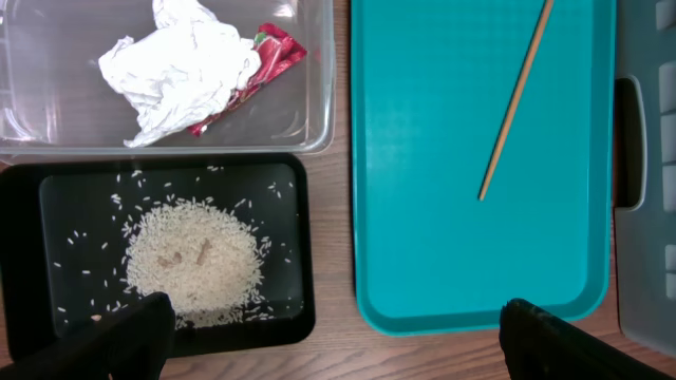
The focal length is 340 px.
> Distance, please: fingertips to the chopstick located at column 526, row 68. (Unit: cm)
40 centimetres.
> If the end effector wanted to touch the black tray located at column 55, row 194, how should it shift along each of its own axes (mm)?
Left: 276 millimetres, down: 77 millimetres and forward: 224 millimetres.
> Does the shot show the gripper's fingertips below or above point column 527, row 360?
Above.
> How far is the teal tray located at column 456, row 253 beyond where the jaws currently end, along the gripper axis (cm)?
25 centimetres.
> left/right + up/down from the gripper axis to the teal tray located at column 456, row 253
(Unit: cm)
Right: 13 centimetres and down: 16 centimetres.
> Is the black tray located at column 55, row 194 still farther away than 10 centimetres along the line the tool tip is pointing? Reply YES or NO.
YES.
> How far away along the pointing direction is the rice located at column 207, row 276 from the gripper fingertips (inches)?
8 inches.
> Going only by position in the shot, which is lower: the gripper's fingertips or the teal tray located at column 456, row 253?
The gripper's fingertips.
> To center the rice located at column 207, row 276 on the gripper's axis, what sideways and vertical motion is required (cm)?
Left: 14 centimetres and down: 16 centimetres.
